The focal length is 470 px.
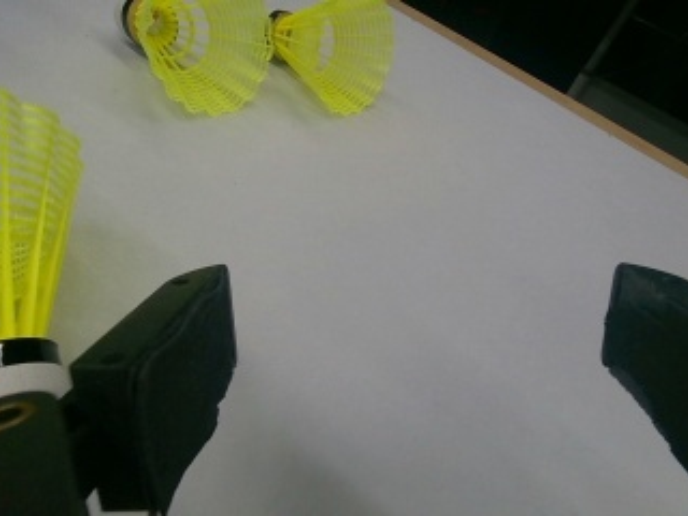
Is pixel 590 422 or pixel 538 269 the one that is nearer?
pixel 590 422

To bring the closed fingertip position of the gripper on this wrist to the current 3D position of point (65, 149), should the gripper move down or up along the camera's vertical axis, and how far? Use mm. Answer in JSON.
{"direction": "up", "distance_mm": 36}

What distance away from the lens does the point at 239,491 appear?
0.121 meters

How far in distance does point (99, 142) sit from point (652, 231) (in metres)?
0.298

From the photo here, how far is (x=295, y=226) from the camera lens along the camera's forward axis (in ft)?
0.631

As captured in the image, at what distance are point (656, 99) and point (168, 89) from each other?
5.387ft

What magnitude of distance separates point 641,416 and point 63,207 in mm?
205

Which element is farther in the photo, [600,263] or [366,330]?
[600,263]

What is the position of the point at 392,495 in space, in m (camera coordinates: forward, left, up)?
(0.128, -0.014, -0.066)

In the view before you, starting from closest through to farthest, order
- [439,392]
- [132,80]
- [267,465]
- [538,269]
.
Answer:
1. [267,465]
2. [439,392]
3. [538,269]
4. [132,80]

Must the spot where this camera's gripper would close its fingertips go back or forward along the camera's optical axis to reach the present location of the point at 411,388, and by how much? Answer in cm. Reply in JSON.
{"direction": "forward", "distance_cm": 4.2}

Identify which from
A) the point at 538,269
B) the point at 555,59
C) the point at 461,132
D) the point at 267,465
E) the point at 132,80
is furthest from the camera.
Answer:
the point at 555,59

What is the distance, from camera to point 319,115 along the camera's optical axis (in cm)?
26.0

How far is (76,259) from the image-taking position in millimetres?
157

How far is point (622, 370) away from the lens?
88mm

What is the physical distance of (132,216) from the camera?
17.5cm

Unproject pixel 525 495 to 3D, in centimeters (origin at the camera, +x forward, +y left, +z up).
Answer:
(13.6, -5.5, -7.2)

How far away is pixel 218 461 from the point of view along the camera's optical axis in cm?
12.5

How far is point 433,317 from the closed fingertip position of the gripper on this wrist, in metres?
0.070

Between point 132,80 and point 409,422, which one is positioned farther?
point 132,80

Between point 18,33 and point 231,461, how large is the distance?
23.6 cm

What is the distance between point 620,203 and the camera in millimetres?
284

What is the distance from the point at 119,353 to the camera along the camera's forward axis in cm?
6.5

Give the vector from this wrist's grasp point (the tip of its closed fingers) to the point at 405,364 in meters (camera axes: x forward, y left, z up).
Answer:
(0.048, -0.004, -0.030)

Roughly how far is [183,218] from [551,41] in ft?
5.253

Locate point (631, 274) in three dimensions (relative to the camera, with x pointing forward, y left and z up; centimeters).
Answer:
(8.5, -5.5, -0.3)
